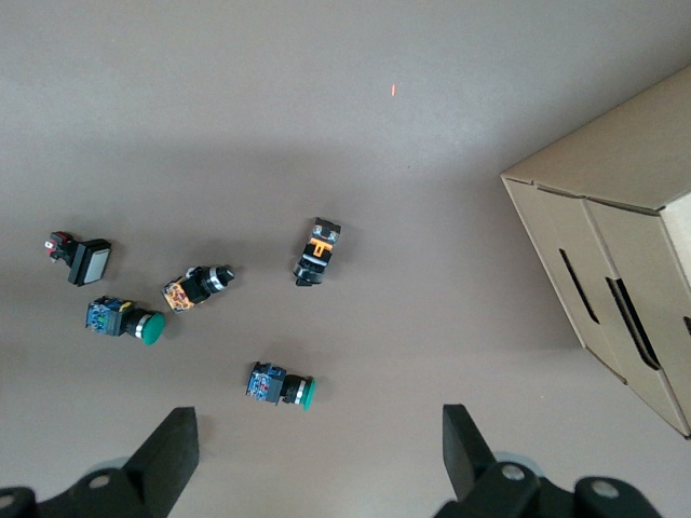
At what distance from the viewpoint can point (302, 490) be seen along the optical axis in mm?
568

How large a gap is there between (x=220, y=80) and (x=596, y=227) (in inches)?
14.70

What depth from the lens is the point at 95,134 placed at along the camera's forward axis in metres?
0.445

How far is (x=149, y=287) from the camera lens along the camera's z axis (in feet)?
1.611

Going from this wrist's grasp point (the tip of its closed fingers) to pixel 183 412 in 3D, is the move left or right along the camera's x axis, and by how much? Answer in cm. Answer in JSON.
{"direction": "left", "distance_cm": 4.7}

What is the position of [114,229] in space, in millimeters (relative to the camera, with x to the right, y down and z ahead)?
(-265, -36, 472)

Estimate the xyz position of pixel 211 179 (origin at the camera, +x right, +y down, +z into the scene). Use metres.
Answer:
(-0.150, -0.089, 0.457)

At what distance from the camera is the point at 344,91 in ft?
1.415

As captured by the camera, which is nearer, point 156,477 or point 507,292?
point 156,477

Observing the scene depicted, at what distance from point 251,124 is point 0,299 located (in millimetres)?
372

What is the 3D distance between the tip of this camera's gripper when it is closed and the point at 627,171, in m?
0.253

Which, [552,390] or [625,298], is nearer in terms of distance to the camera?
[625,298]

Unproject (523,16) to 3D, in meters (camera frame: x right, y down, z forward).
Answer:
(0.174, -0.243, 0.411)

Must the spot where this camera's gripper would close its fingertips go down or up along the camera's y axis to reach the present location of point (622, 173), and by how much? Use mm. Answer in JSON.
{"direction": "up", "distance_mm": 118}

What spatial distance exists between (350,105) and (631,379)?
0.388m

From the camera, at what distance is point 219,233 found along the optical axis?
1.551 feet

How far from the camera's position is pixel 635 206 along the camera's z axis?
0.754ft

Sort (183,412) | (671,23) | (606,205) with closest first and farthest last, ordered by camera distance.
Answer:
(183,412), (606,205), (671,23)

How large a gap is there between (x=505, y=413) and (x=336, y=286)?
0.905 ft

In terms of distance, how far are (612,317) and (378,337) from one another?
0.807ft

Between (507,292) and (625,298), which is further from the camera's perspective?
(507,292)

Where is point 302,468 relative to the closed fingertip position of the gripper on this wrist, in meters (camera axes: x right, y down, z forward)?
(-0.050, 0.220, 0.395)

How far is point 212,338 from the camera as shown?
0.508 m

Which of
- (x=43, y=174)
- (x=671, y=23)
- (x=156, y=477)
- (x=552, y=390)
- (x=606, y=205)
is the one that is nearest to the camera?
(x=156, y=477)

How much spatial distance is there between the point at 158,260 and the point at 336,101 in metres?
0.270

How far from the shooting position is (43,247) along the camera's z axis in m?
0.479

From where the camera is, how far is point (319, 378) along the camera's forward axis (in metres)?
0.521
